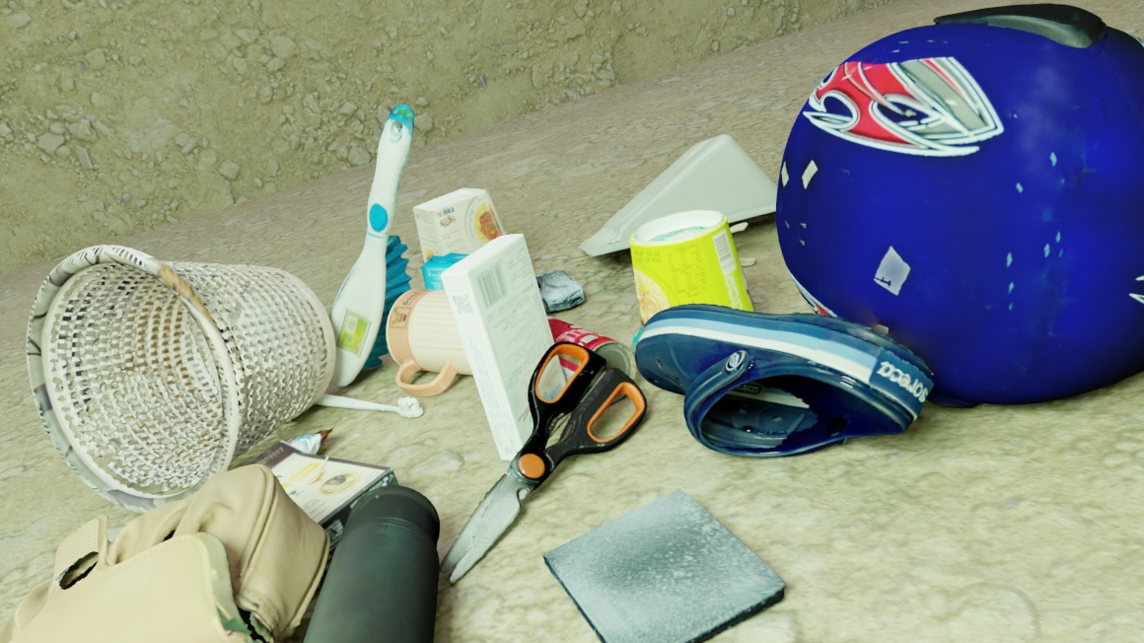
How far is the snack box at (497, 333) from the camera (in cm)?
69.5
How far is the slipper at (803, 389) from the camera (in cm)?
59.9
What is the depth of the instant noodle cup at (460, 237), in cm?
110.5
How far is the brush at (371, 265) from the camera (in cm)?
86.5
